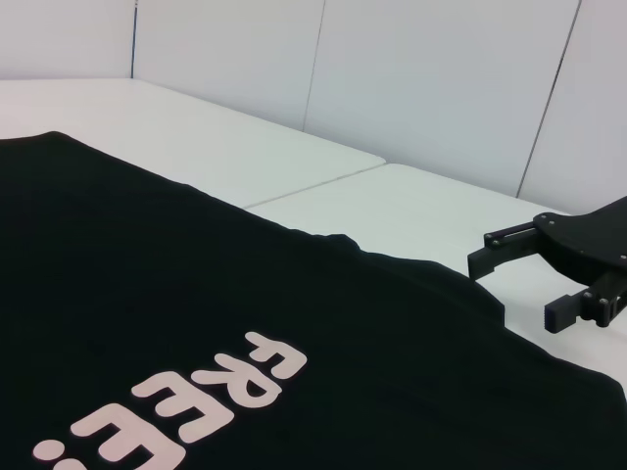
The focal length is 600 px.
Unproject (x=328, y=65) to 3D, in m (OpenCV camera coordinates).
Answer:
(0.035, -0.273, 0.942)

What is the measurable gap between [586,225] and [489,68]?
0.452m

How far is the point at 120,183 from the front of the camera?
0.611 m

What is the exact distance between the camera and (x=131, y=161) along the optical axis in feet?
2.260

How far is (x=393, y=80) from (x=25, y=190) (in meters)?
0.556

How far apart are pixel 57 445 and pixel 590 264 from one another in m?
0.348

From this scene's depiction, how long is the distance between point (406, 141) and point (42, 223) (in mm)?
578

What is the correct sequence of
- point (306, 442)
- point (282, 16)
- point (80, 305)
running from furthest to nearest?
point (282, 16), point (80, 305), point (306, 442)

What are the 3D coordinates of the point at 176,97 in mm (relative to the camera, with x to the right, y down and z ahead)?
(-225, -244, 1038)

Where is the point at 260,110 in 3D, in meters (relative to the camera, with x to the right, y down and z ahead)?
(-0.080, -0.220, 1.022)

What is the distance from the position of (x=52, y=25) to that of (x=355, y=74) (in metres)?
0.478

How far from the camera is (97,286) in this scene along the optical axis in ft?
1.378

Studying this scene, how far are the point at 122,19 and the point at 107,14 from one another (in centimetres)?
3.3

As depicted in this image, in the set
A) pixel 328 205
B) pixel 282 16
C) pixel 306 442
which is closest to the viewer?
pixel 306 442

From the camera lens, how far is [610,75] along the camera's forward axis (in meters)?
0.769

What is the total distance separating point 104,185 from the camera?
1.961 ft

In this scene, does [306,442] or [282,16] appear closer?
[306,442]

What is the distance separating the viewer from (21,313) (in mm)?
375

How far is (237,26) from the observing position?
3.270 ft

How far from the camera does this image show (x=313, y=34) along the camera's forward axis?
37.00 inches

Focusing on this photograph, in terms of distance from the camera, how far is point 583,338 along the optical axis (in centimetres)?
47.8

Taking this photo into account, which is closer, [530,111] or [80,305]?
[80,305]
